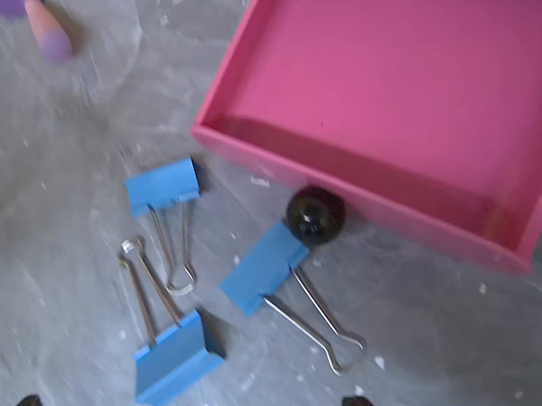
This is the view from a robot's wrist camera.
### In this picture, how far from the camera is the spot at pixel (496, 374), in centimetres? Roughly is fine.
20 centimetres.

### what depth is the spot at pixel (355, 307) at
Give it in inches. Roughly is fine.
9 inches.

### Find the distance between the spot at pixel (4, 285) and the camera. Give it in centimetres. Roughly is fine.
26 centimetres.

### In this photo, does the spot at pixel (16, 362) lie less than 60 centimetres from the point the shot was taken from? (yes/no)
Yes.

